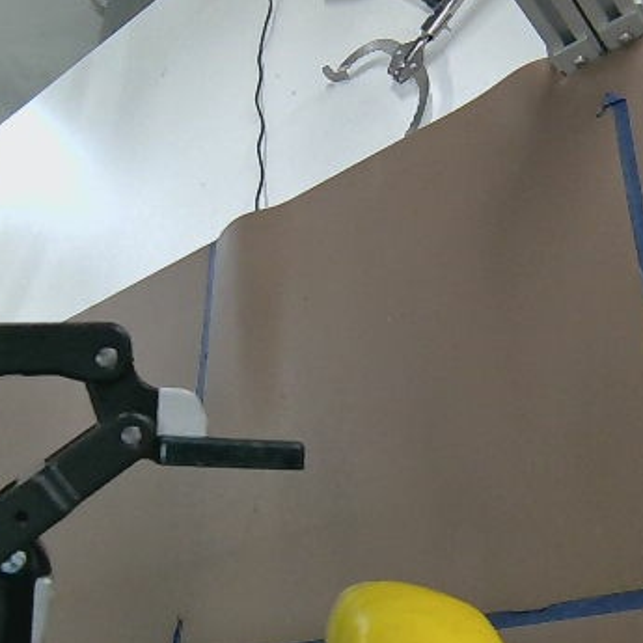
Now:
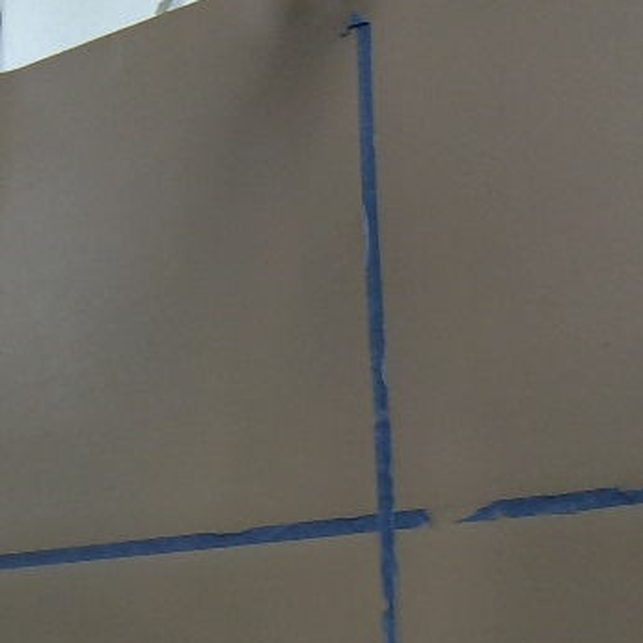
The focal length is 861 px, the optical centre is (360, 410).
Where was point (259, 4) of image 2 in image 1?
[512, 103]
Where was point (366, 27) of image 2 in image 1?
[622, 103]
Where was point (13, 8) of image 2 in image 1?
[274, 161]
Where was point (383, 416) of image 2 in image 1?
out of view
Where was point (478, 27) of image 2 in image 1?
out of view
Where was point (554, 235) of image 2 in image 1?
out of view
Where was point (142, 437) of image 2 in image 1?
[429, 518]
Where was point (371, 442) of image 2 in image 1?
out of view
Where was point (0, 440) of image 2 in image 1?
[290, 533]
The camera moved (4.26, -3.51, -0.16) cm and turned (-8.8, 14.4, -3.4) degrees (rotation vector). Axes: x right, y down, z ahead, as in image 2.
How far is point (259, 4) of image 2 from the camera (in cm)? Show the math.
In image 1: (512, 103)
Lens distortion: small
Corrected for the turn = (512, 103) rotated by (8.8, -14.4, 3.4) degrees = (320, -46)
Parallax in x = 320 − 259 = 61 px
Pixels from centre = 320 − 360 = -40 px
Depth = (focal length × move right − pixels from centre × move ahead) ÷ parallax = (861 × 4.26 − (-40) × (-0.16)) ÷ 61 = (3667.86 − 6.4) ÷ 61 = 3661.46 ÷ 61 = 60.0 cm
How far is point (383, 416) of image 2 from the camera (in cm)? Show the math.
In image 1: out of view, so can't triangulate
Estimated depth ≈ 49.1 cm
